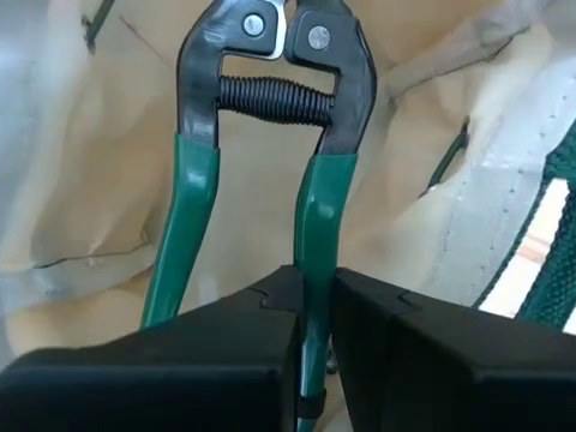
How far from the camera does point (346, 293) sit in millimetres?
86

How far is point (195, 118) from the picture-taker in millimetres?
93

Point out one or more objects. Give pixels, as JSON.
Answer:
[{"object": "gardening bag", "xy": [75, 216]}]

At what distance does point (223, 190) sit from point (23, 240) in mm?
127

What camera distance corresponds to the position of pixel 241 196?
22.8cm

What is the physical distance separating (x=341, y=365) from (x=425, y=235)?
0.037m

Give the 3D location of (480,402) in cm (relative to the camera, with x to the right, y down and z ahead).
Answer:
(1.8, 1.7, 3.6)

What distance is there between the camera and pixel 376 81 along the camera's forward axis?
0.311ft

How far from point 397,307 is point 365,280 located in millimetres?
22

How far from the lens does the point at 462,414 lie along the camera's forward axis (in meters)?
0.038

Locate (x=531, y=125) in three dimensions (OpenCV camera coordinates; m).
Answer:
(0.050, -0.019, 0.082)

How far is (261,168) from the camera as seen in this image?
0.227 meters

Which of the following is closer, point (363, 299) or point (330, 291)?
point (363, 299)

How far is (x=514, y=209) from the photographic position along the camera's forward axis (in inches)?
3.17

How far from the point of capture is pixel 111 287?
0.529ft

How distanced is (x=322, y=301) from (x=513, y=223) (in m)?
0.046
